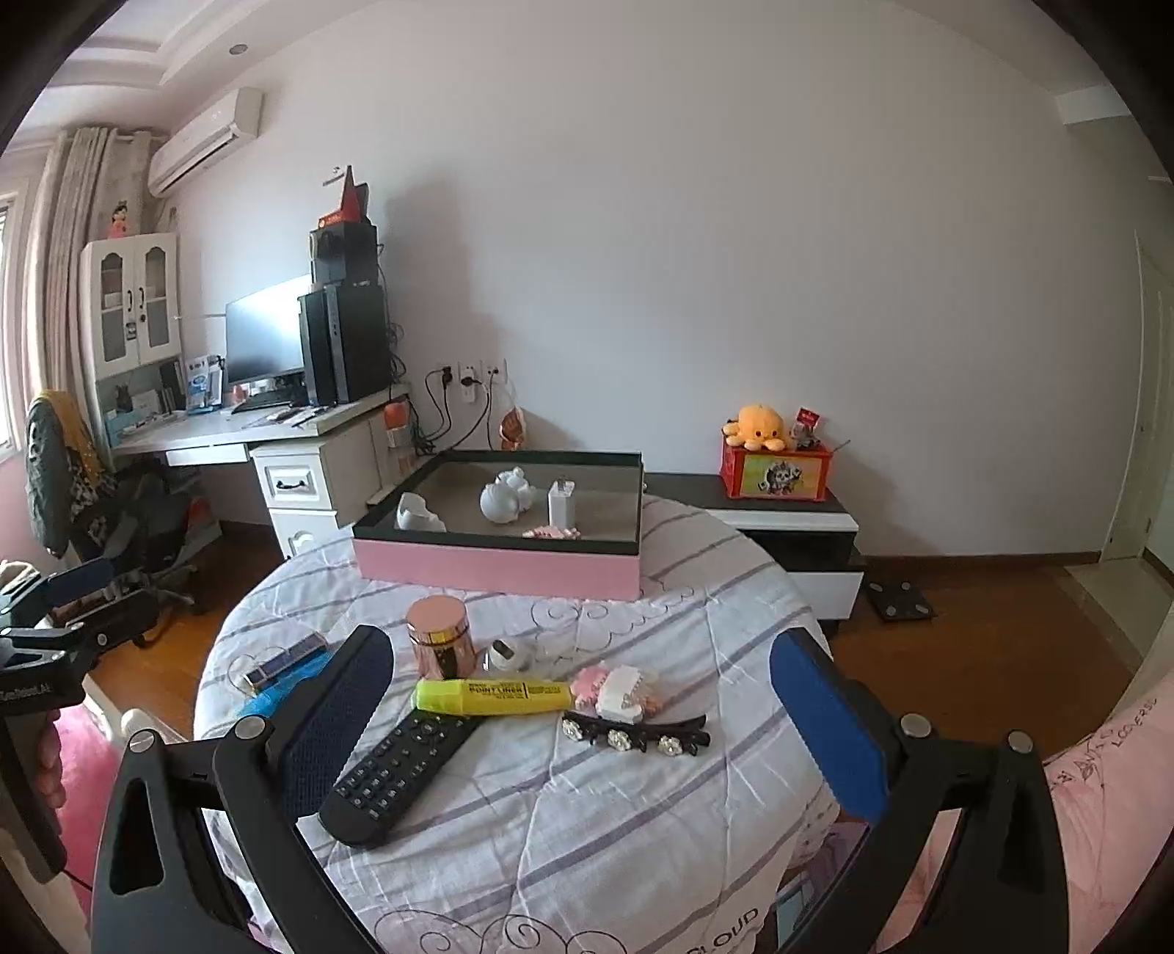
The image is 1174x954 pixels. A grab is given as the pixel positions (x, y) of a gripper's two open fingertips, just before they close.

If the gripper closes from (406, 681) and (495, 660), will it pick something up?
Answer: No

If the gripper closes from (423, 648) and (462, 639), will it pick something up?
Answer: No

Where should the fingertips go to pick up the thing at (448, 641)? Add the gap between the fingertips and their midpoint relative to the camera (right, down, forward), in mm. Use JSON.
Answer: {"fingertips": [[401, 653], [484, 634]], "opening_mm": 66, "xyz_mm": [-100, 105, 316]}

